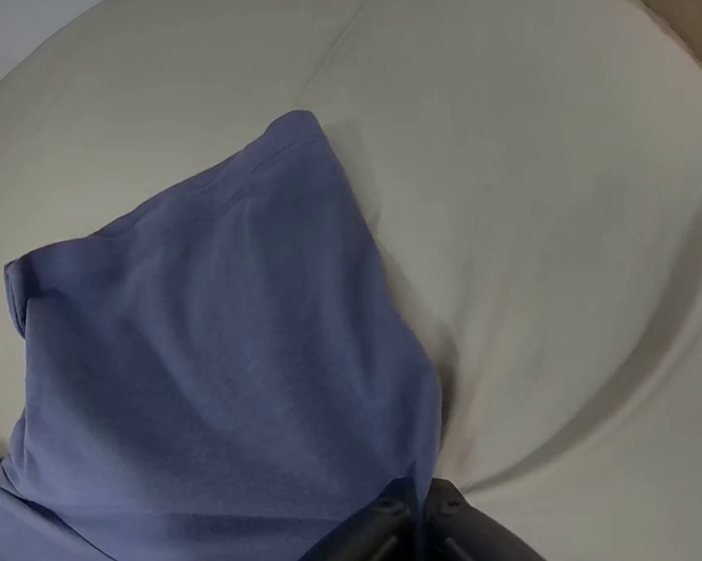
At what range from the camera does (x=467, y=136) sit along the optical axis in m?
0.137

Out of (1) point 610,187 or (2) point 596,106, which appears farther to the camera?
(2) point 596,106

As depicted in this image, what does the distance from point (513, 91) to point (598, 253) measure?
0.096 meters

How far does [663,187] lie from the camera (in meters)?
0.119

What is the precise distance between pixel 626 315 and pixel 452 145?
0.100 m

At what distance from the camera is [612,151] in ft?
0.424

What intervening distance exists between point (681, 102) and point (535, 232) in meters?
0.202

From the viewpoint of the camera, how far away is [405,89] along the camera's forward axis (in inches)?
6.20

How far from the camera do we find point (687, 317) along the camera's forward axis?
0.094 m

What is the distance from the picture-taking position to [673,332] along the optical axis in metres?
0.095

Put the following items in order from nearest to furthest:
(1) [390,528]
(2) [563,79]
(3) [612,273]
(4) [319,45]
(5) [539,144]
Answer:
(1) [390,528], (3) [612,273], (5) [539,144], (2) [563,79], (4) [319,45]

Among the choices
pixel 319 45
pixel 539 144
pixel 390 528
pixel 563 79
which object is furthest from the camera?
pixel 319 45

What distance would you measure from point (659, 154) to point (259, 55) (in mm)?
256

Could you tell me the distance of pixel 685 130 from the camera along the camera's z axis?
13.8 centimetres

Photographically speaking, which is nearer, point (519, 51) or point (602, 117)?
point (602, 117)

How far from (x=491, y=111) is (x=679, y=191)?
0.105 metres

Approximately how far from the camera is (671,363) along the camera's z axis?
0.095 metres

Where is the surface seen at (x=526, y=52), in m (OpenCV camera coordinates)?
(0.095, -0.143, 0.165)

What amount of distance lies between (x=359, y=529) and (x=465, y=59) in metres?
0.212

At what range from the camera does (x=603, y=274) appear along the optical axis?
0.105 meters

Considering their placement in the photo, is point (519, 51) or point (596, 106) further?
point (519, 51)

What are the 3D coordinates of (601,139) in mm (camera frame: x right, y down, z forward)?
(116, -76, 132)

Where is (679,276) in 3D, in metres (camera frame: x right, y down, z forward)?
(0.135, -0.009, 0.101)
